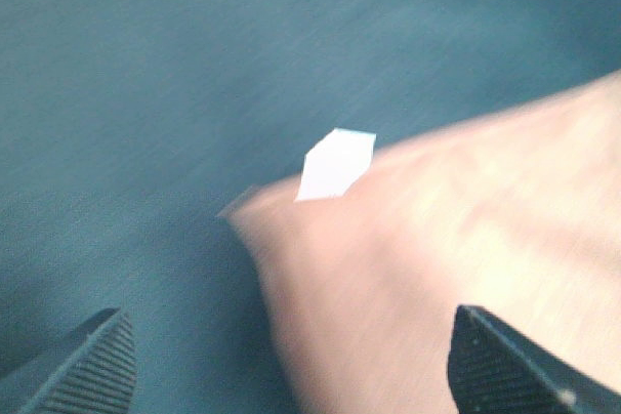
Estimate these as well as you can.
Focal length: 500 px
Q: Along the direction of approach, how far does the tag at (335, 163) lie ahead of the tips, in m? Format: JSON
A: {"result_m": 0.215}
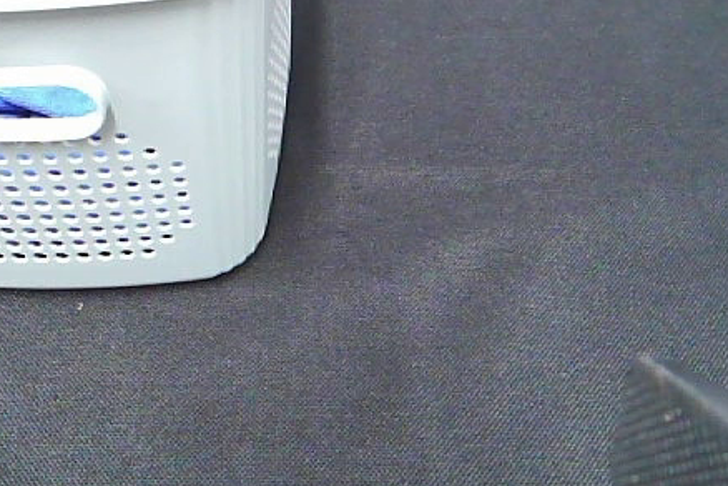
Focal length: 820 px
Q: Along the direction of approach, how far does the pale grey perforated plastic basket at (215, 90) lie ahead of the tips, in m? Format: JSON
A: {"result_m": 0.215}
